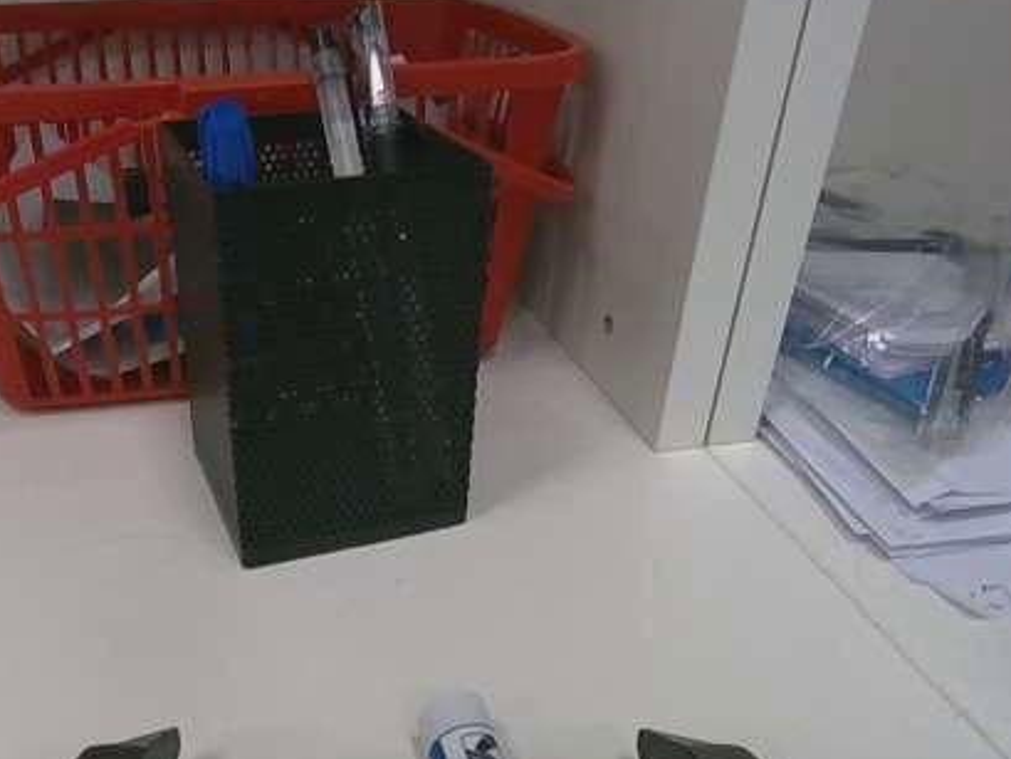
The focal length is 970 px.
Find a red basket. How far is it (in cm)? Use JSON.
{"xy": [16, 112], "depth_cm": 27.7}
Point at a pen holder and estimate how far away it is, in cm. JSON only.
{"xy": [329, 290], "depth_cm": 24.3}
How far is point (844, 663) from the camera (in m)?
0.253
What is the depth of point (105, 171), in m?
0.300
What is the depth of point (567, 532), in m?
0.299
